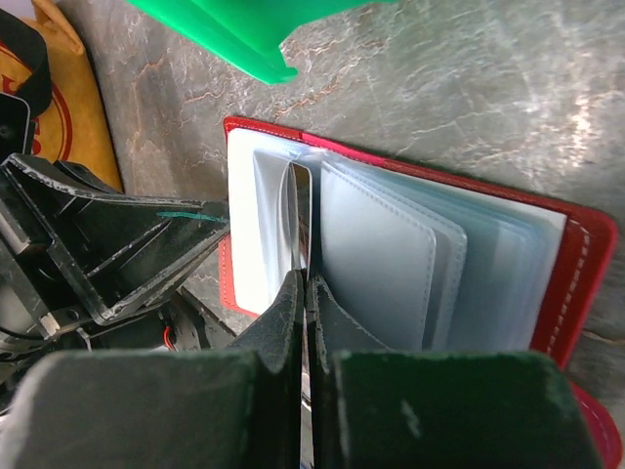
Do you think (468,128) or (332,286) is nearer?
(468,128)

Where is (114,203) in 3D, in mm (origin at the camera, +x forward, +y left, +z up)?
(198, 102, 17)

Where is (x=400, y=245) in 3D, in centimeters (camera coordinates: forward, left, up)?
(11.2, -2.6, -0.3)

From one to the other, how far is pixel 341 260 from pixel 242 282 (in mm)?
96

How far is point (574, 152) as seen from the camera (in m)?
0.078

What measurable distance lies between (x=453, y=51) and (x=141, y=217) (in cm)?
16.6

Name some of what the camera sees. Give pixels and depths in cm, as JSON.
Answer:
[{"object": "dark card", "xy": [302, 210], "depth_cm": 13.9}]

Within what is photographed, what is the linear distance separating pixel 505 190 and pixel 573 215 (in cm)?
1.6

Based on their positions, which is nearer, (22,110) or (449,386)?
(449,386)

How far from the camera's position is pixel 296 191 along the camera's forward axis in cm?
14.0

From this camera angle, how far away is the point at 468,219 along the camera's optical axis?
0.319 ft

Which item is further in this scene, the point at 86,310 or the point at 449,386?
the point at 86,310

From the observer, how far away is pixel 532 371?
3.3 centimetres

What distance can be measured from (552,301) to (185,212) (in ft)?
0.536

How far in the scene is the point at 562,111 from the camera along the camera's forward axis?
78 millimetres

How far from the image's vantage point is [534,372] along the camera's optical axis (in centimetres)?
3.3

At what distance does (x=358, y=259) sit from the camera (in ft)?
0.411

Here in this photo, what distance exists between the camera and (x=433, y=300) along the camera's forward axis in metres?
0.107
